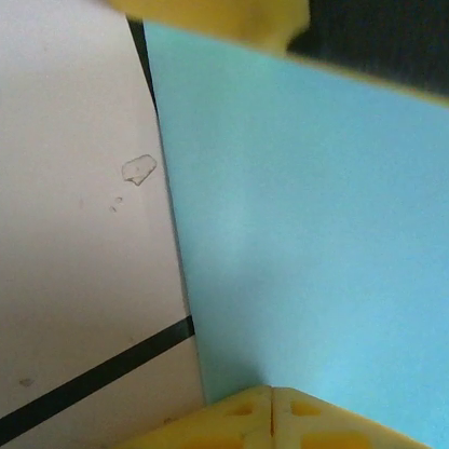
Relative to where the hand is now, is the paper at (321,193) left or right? right
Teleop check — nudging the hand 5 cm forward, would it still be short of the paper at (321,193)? No
